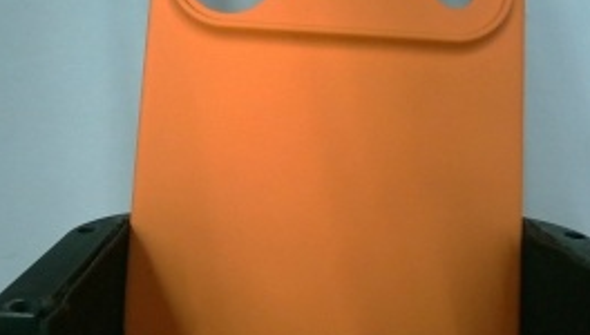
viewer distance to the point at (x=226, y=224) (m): 0.080
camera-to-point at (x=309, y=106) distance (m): 0.083
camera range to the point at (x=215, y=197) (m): 0.081
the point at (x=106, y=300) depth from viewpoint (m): 0.071
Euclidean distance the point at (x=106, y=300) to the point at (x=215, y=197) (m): 0.024
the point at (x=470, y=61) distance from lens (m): 0.084
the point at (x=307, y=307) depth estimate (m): 0.078
